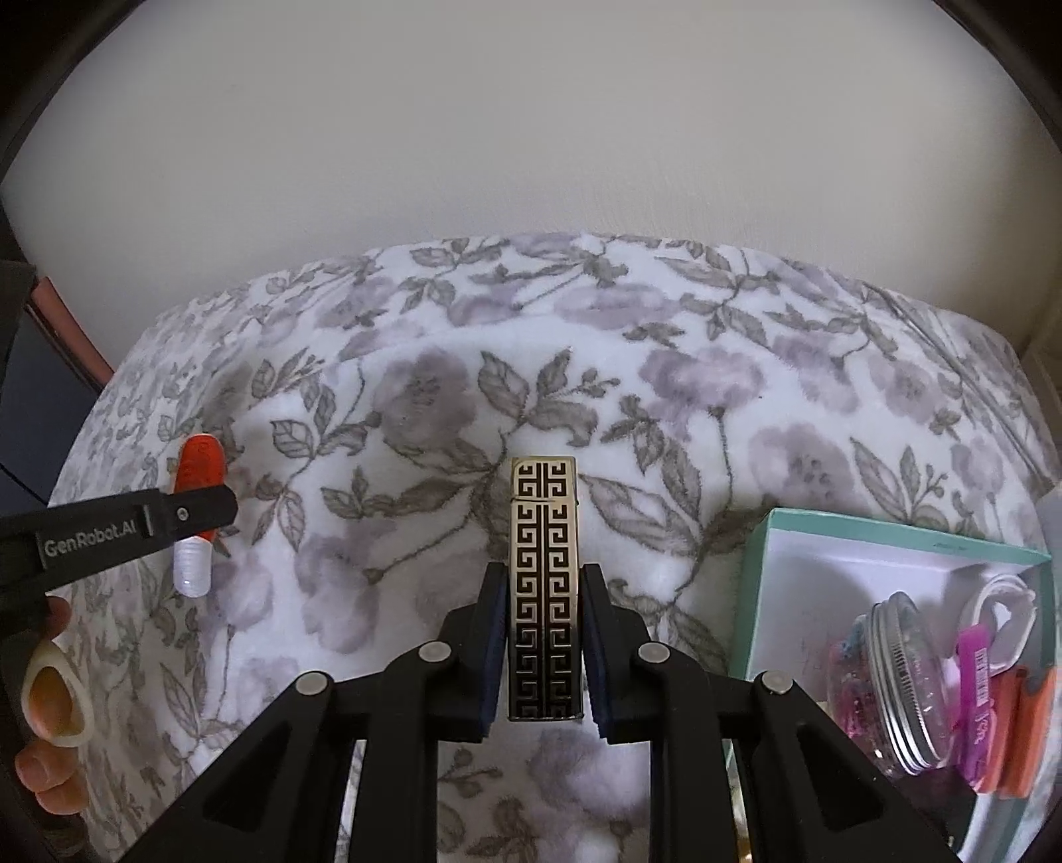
Question: Determine the physical width of the patterned lighter. Use cm.
Answer: It's about 1.8 centimeters across.

